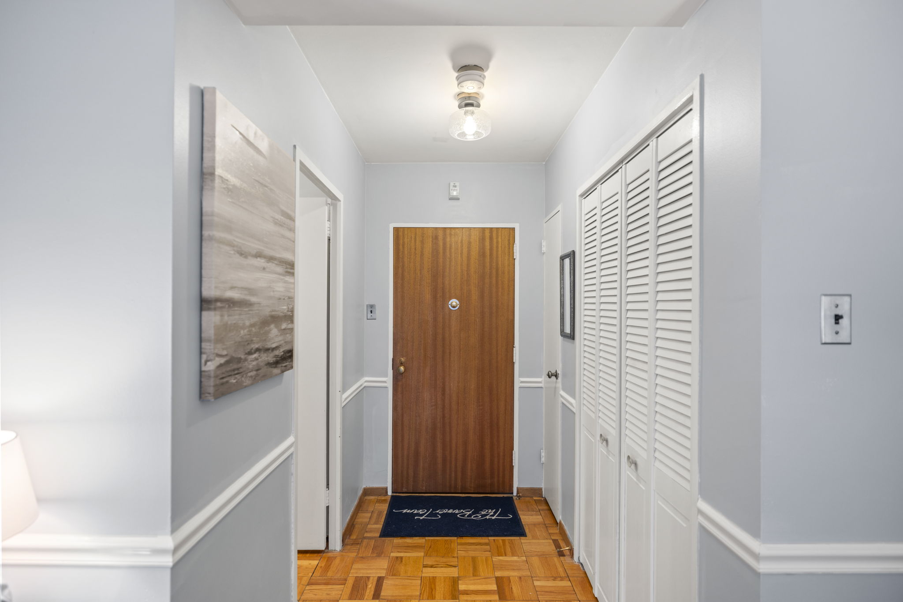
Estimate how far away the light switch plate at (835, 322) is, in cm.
112.9
